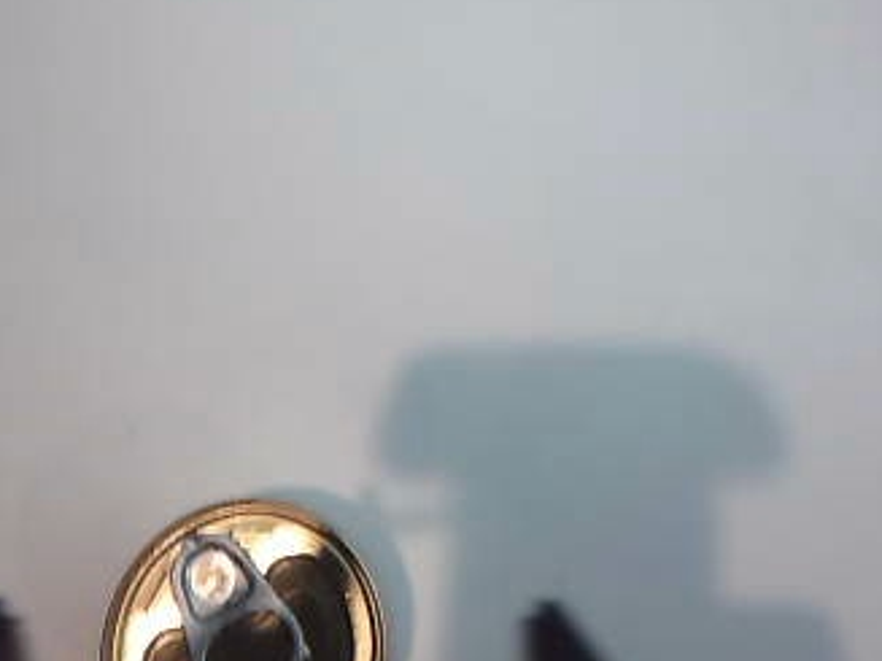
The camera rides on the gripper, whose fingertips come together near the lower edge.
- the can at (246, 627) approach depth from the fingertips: 9.1 cm
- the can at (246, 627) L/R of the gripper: left
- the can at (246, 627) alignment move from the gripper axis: 2.1 cm to the left, then 11.4 cm down
